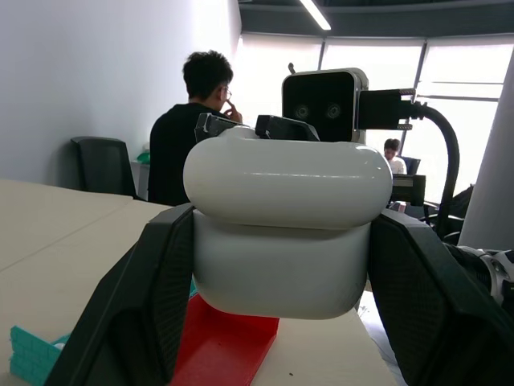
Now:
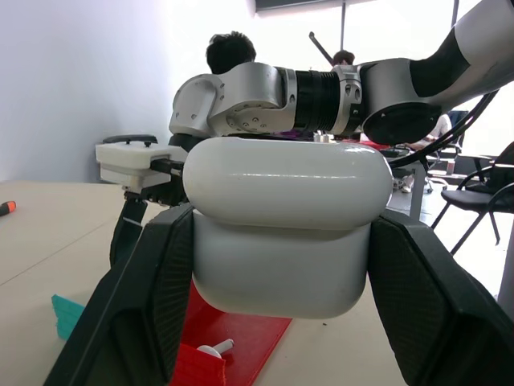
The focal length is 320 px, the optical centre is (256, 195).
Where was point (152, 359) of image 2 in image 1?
on the gripper
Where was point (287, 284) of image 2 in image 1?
moved
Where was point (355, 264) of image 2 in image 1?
on the gripper
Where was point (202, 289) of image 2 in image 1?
on the gripper
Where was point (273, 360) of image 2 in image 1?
out of view
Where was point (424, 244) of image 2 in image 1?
on the gripper
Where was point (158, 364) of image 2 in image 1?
on the gripper
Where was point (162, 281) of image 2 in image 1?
on the gripper
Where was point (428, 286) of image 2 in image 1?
on the gripper
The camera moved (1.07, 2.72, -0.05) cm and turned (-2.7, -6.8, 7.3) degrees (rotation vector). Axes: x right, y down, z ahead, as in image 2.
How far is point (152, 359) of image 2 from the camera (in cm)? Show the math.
In image 1: it moves with the camera, so can't triangulate
Estimated depth ≈ 6.5 cm
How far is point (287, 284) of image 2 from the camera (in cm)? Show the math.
In image 1: it moved, so can't triangulate
Estimated depth ≈ 8.7 cm
